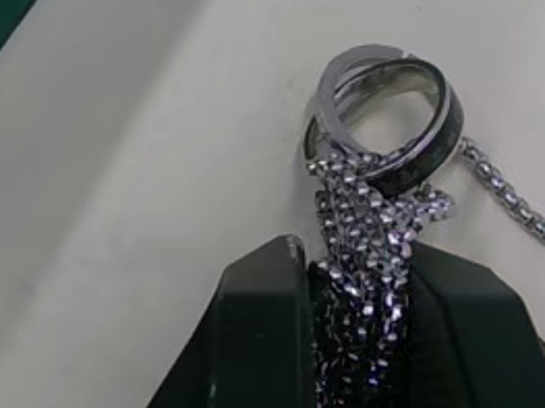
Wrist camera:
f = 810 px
From the lens, the surface at (x=471, y=340) is about 7.2 centimetres away.
For the surface at (x=233, y=36) versus the surface at (x=388, y=295), the deeper object is the surface at (x=233, y=36).
In this image, the depth of the surface at (x=162, y=3) is roughly 12.9 centimetres.
The distance between the lens and the surface at (x=115, y=311) is 10.4 centimetres.
In camera coordinates, the surface at (x=274, y=56) has a depth of 12.3 centimetres.
The estimated depth of the surface at (x=191, y=112) from the camera is 11.9 centimetres.
The Euclidean distance from the surface at (x=471, y=340) to the surface at (x=274, y=56) measures 6.4 centimetres.
